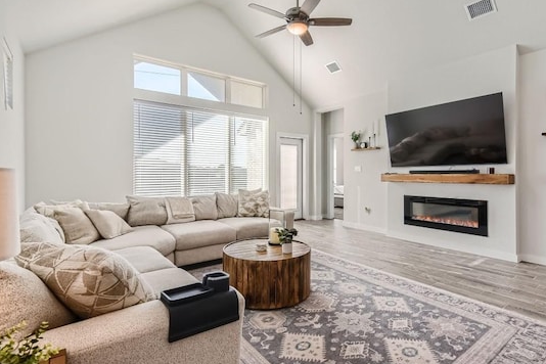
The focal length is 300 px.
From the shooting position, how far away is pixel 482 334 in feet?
7.12

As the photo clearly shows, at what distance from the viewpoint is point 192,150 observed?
5.69 meters

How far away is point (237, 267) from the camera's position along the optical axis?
105 inches

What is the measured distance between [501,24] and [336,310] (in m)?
4.15

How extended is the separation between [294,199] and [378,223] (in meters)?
2.22

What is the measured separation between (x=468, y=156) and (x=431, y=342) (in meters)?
3.25

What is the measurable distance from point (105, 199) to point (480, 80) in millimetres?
5912

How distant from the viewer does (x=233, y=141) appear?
6237 millimetres

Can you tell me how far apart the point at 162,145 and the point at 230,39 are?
8.66 feet

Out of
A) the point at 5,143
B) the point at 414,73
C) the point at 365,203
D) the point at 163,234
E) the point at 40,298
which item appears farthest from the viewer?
the point at 365,203

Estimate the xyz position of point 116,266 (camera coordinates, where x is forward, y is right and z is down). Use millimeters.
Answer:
(1330, -693, 372)

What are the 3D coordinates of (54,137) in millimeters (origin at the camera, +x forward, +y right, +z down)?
(4232, -3089, -634)

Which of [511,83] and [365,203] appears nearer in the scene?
[511,83]

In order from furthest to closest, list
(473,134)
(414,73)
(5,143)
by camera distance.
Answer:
(414,73) > (473,134) > (5,143)

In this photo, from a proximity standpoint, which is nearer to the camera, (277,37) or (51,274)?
(51,274)

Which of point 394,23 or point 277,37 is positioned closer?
point 394,23

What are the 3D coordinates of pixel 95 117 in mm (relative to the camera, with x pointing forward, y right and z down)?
(4554, -2710, -997)

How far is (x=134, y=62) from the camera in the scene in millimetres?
4974

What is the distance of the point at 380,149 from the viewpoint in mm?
5807

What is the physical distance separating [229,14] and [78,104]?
132 inches

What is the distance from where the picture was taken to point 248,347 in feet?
6.77

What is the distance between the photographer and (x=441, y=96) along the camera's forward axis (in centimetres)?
471

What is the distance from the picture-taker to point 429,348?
2017mm
